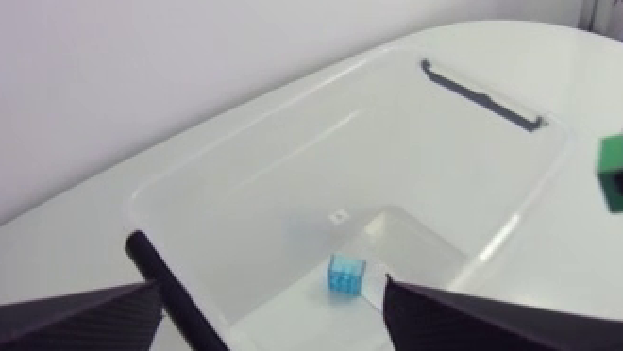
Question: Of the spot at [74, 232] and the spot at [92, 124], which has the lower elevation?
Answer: The spot at [74, 232].

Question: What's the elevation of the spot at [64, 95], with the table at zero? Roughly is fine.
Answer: 129 mm.

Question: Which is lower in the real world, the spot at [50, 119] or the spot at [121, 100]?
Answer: The spot at [121, 100].

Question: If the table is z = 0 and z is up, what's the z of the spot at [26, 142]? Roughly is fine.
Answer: 93 mm.

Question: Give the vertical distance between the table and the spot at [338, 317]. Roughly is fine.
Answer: 0 mm.

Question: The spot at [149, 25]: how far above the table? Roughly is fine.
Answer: 169 mm.

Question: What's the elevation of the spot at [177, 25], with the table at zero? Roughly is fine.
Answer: 154 mm.

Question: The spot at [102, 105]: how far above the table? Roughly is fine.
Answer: 91 mm.

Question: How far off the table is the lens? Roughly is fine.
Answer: 359 mm.

